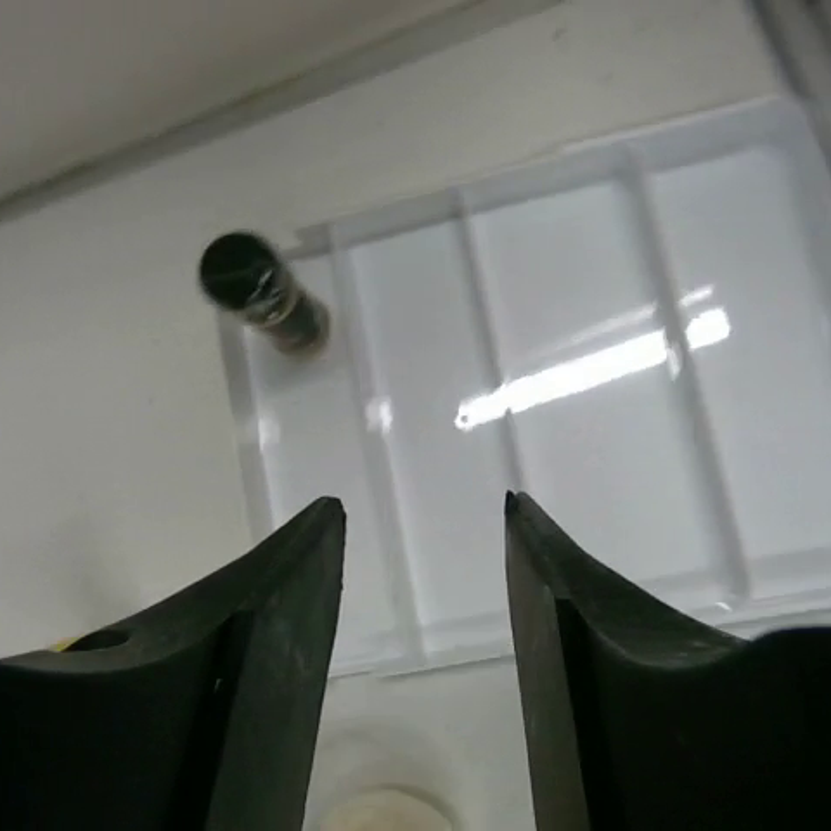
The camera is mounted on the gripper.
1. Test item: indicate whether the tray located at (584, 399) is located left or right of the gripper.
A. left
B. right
B
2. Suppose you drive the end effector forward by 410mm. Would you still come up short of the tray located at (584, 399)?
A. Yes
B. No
B
